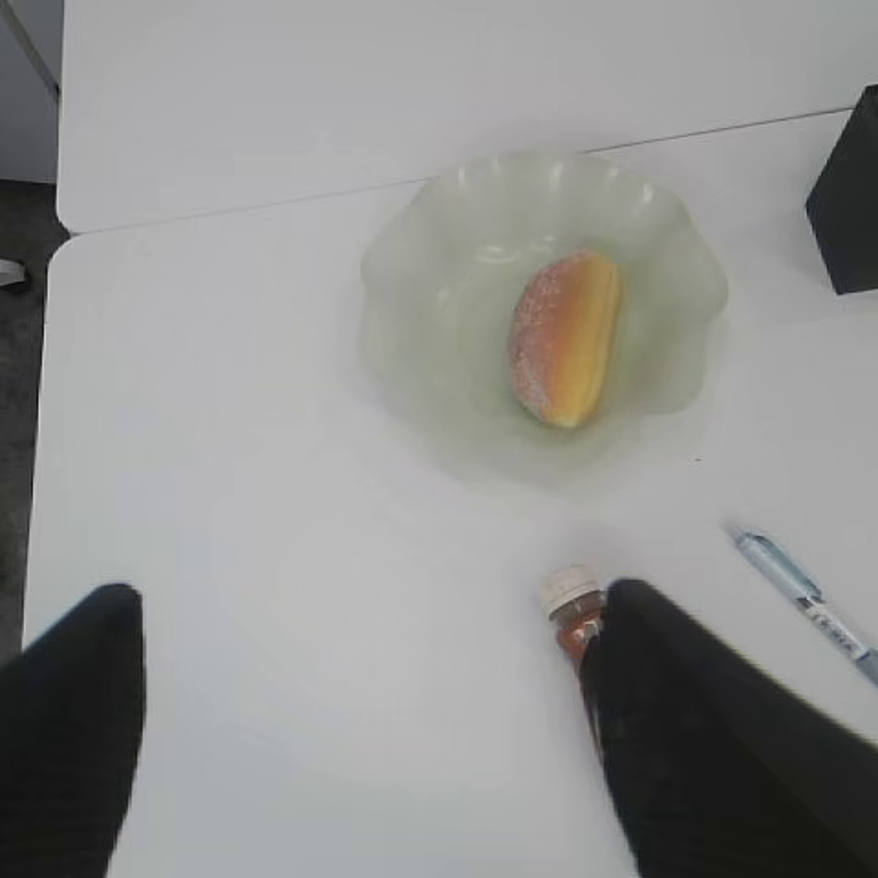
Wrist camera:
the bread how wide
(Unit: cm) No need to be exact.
Roughly 6 cm.
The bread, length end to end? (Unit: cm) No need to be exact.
Roughly 11 cm.
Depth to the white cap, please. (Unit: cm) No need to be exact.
Roughly 49 cm.
